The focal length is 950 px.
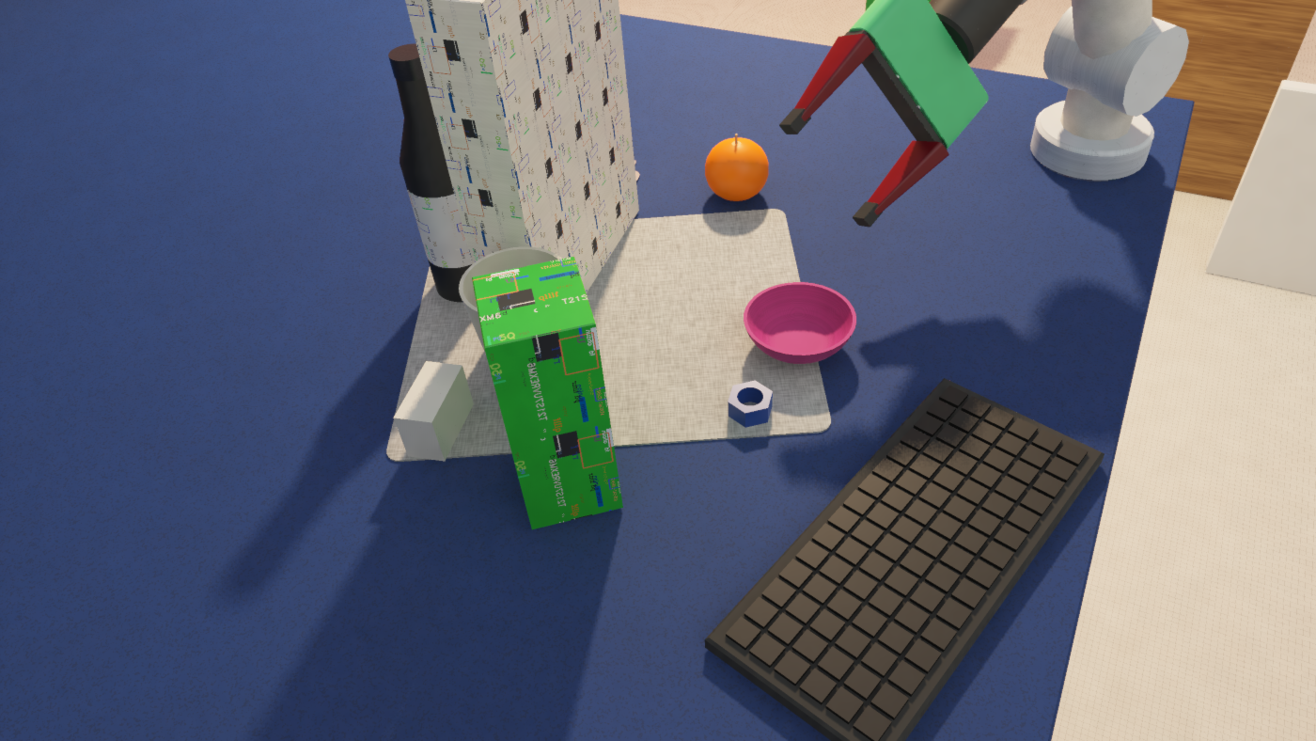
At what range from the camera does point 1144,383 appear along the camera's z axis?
1929 millimetres

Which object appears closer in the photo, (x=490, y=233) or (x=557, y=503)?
(x=557, y=503)

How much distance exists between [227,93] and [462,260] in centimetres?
60.0

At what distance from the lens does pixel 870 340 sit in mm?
816

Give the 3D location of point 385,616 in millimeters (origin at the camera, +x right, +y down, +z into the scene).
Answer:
(-186, 168, 650)

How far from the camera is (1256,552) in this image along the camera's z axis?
64.07 inches

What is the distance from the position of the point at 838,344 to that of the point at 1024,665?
0.282 m

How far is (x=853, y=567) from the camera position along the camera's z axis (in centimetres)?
63.3

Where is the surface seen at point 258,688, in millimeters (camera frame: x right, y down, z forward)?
(-259, 206, 617)

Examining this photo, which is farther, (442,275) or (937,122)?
(442,275)

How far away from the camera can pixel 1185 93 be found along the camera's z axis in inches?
88.04

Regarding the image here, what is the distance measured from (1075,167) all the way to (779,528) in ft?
1.761

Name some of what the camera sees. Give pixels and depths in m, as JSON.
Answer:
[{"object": "bowl", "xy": [799, 322], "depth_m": 0.831}, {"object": "nut", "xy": [750, 395], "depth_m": 0.765}]

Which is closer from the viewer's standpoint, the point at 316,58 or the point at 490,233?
the point at 490,233

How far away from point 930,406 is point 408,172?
467 mm

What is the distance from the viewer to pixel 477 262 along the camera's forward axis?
0.744 meters

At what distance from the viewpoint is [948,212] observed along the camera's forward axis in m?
0.943

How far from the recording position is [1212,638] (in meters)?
1.519
